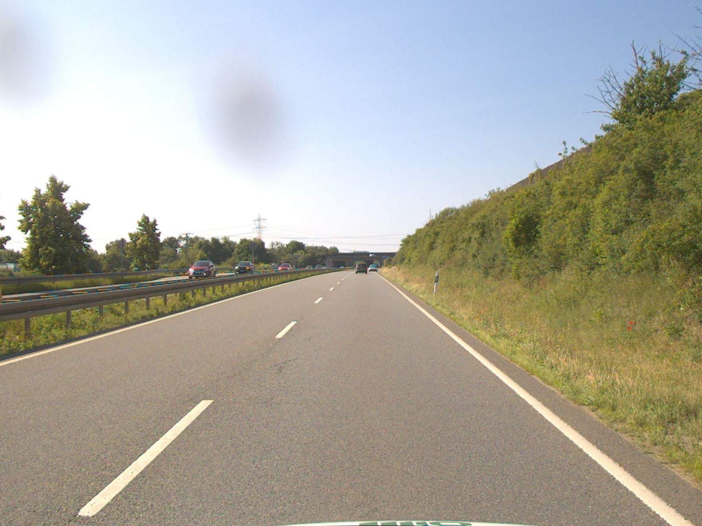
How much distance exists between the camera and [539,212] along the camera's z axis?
27.5m

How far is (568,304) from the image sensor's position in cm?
1880

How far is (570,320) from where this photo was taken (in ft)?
54.9

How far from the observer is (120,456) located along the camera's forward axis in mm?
5586

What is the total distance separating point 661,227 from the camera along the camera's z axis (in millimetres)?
13872

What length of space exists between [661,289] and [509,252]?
44.5ft

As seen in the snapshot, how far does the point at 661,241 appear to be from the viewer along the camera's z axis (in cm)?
1365

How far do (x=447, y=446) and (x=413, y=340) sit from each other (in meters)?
8.06

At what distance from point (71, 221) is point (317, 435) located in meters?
51.2

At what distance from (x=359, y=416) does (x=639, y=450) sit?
262cm

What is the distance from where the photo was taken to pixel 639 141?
18.5 m

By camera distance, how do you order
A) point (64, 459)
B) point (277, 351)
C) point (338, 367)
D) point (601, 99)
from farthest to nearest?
point (601, 99)
point (277, 351)
point (338, 367)
point (64, 459)

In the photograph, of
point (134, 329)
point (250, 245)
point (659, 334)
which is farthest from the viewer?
point (250, 245)

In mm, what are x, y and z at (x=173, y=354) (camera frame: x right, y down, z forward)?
(-2894, 1421, 11675)

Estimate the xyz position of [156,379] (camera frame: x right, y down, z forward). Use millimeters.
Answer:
(-2493, 1426, 9201)

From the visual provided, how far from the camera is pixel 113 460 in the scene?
555 cm

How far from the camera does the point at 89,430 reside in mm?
6530

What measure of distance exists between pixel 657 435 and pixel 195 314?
16.0 m

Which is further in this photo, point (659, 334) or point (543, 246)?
point (543, 246)

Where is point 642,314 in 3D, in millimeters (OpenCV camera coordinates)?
(6054, 1032, 14500)

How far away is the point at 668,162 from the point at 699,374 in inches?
298

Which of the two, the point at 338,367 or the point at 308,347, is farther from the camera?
the point at 308,347
